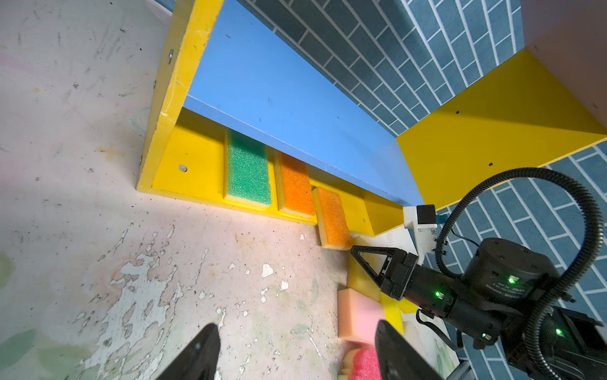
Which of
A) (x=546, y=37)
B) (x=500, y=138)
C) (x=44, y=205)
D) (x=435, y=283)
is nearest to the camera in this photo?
(x=44, y=205)

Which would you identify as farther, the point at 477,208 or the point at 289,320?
the point at 477,208

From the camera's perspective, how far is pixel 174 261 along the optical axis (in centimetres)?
24.0

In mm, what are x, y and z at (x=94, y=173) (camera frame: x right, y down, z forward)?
(-212, -35, 224)

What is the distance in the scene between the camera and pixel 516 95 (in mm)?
392

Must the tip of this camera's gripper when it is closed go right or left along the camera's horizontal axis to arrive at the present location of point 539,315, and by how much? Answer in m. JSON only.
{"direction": "right", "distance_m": 0.241}

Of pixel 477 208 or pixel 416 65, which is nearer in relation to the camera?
pixel 416 65

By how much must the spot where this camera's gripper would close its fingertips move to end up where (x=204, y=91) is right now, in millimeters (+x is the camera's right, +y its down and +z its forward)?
(-72, -138, 76)

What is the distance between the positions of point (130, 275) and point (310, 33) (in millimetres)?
569

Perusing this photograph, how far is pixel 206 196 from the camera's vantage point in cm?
28.2

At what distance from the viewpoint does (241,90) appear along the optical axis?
20.1cm

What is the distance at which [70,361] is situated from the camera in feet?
0.540

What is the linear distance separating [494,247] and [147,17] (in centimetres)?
59.3

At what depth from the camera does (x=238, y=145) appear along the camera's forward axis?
330 millimetres

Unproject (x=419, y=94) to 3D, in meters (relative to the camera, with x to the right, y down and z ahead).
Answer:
(0.415, -0.355, 0.717)

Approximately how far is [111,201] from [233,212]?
0.138 meters

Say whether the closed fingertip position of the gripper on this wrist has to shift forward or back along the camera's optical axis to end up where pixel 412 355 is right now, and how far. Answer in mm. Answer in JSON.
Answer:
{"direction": "back", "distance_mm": 23}

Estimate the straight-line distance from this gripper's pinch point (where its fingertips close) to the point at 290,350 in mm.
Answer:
232

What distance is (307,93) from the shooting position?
29.9 centimetres

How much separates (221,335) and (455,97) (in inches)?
23.90

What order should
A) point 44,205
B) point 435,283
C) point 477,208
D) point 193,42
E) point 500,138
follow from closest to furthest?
point 193,42, point 44,205, point 435,283, point 500,138, point 477,208

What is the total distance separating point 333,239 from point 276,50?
0.282m

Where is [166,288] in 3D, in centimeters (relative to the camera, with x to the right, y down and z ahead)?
(-13.6, 7.9, 22.5)

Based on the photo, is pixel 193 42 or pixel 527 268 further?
pixel 527 268

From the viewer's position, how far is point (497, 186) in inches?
25.77

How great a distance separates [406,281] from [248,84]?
0.290 m

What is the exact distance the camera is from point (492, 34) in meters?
0.583
